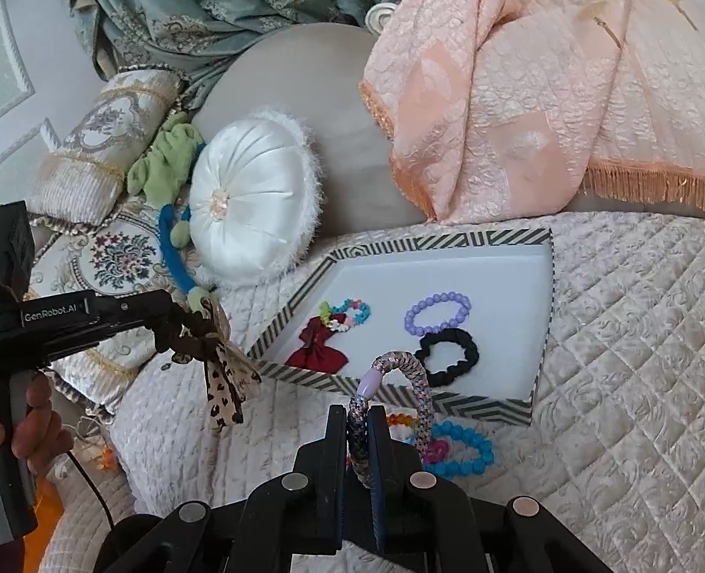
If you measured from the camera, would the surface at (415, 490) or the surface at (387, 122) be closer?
The surface at (415, 490)

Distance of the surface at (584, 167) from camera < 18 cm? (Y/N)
N

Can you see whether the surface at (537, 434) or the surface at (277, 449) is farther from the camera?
The surface at (277, 449)

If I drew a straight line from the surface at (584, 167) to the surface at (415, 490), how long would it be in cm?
About 44.6 cm

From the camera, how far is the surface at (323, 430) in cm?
About 28.9 cm

